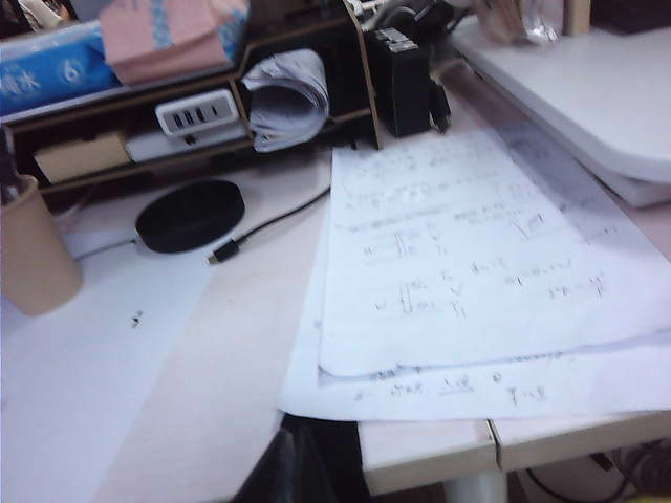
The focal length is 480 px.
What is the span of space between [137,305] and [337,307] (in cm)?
16.4

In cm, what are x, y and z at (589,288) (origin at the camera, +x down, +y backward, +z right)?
(2.3, -28.4, 14.7)

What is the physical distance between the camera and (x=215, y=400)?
0.28 metres

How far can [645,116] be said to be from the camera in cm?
32.2

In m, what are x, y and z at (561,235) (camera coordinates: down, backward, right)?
(-0.010, -0.329, 0.151)

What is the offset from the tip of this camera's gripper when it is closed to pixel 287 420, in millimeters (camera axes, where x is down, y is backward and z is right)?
(53, -157, -20)

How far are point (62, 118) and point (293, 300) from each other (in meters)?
0.31

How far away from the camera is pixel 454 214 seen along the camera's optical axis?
37.8 centimetres

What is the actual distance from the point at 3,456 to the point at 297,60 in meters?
0.39

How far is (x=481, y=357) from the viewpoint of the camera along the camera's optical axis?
0.853ft

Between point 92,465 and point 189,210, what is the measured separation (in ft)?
0.85

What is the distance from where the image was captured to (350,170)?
47.8cm

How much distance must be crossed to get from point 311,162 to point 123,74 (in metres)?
0.20

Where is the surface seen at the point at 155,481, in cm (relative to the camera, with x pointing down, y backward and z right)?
(11.8, -24.4, -9.4)

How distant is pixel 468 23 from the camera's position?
0.60m

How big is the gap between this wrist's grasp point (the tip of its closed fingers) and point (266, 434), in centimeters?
16.9

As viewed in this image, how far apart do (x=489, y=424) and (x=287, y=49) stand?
46.0cm

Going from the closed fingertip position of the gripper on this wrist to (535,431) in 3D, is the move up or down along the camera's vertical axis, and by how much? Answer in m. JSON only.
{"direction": "down", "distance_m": 0.047}

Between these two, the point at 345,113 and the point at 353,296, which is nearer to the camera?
the point at 353,296

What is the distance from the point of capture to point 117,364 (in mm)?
322

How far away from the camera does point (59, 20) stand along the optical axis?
0.64 meters

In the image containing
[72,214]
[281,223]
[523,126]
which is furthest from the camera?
[72,214]

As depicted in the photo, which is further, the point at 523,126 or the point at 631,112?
the point at 523,126

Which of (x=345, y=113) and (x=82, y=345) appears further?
(x=345, y=113)

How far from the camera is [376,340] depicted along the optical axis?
0.29 metres

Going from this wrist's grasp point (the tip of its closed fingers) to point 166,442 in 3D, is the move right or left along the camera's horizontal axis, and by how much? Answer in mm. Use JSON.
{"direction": "left", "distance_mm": 87}

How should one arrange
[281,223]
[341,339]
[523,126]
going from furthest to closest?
[523,126] > [281,223] > [341,339]
